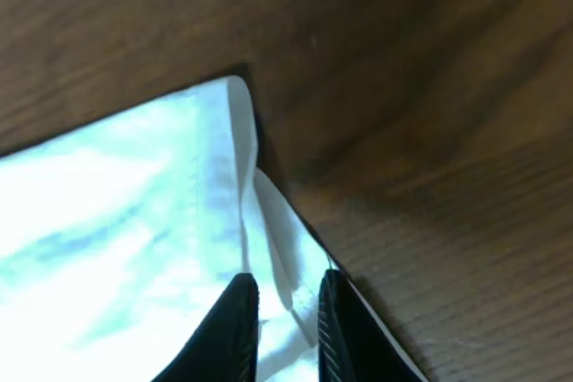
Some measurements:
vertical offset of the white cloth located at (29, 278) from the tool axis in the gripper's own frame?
6.0 cm down
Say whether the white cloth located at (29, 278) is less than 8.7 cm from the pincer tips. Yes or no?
No
